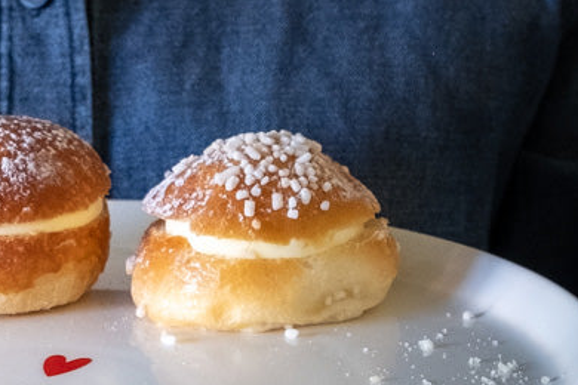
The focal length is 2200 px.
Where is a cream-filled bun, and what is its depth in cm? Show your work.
Pixel: (260, 239)
Opposite edges: (138, 248), (387, 230)
Span in the image = sqrt((387 - 138)^2 + (248 - 230)^2) = 250 px
Actual span ≈ 7.2 cm
Distance = focal length * actual span / span in the image = 2200 * 7.2 / 250 = 63.4 cm
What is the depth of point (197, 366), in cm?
61.0
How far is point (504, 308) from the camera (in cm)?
63.9
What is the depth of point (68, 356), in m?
0.619
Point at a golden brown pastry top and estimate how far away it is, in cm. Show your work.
Pixel: (263, 194)
Opposite edges: (150, 191), (375, 197)
Span in the image = sqrt((375 - 150)^2 + (197 - 191)^2) = 225 px
Actual span ≈ 6.5 cm
Distance = focal length * actual span / span in the image = 2200 * 6.5 / 225 = 63.6 cm
